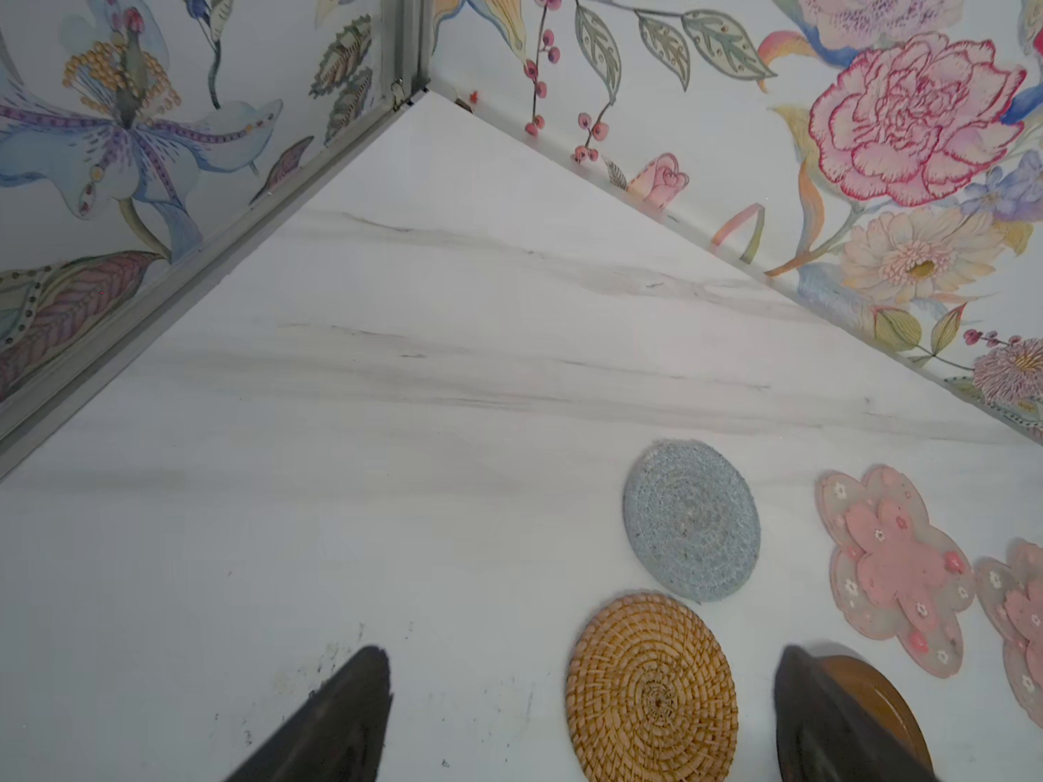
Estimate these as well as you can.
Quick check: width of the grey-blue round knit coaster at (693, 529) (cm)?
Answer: 11 cm
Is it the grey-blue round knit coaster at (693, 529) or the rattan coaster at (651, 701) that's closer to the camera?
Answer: the rattan coaster
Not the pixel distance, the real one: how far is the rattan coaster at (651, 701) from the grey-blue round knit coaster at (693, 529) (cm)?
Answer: 10 cm
